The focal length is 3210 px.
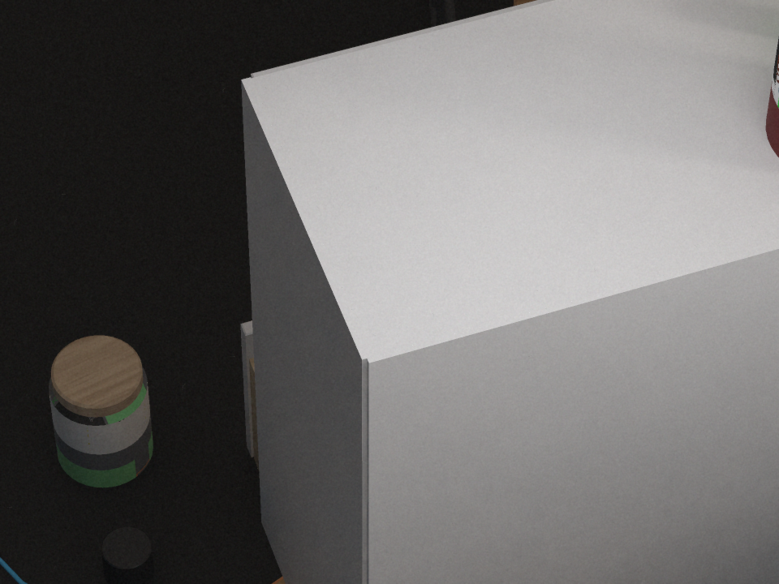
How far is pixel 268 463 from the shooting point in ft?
7.822

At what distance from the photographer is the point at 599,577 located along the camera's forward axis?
2.235 m

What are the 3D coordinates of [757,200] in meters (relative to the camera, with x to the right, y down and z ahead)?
(0.232, -0.058, 2.022)

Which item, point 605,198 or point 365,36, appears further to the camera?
point 365,36

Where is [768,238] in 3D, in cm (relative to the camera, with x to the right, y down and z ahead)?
(23.7, -3.3, 200.4)

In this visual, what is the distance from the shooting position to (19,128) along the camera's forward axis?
273.5 centimetres

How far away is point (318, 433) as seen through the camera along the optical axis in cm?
215.1

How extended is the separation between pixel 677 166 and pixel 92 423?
1.960ft

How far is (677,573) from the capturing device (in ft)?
7.447

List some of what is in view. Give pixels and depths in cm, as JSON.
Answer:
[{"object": "jar", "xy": [101, 411], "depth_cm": 242.7}]

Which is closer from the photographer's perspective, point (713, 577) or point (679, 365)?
point (679, 365)

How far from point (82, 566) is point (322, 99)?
55.1 cm

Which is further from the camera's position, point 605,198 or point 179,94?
point 179,94

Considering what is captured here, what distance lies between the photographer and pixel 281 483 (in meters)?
2.351

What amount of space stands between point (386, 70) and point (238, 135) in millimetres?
656

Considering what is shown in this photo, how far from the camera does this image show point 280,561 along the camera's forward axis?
2.451 meters

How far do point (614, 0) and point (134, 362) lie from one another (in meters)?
0.531

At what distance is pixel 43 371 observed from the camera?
8.457 feet
